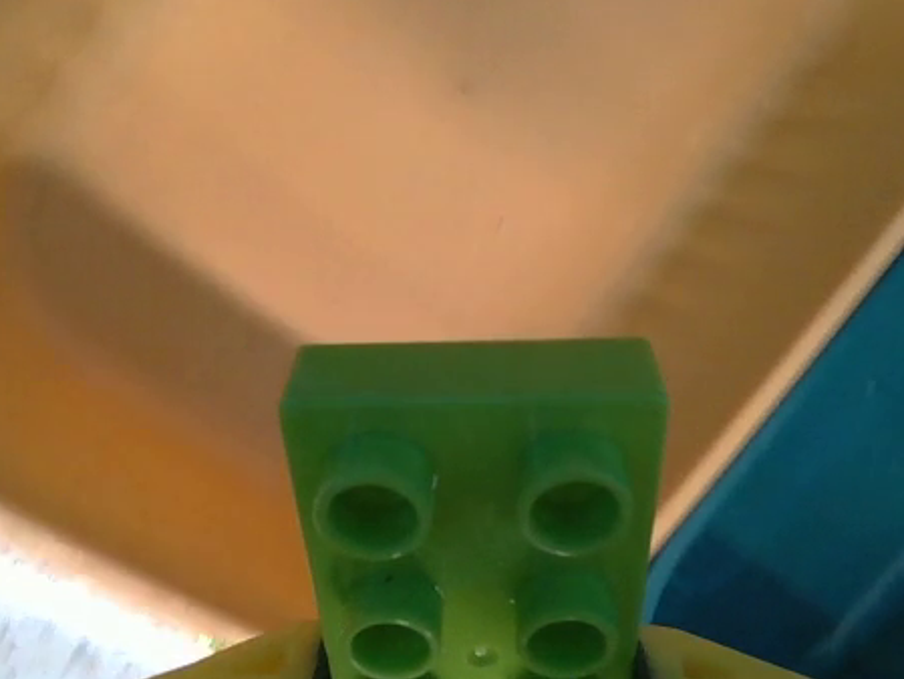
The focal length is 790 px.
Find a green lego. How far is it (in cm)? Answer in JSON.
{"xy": [476, 480], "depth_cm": 6.8}
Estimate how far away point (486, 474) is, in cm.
6.7
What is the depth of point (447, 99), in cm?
19.3
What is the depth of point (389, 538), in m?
0.067
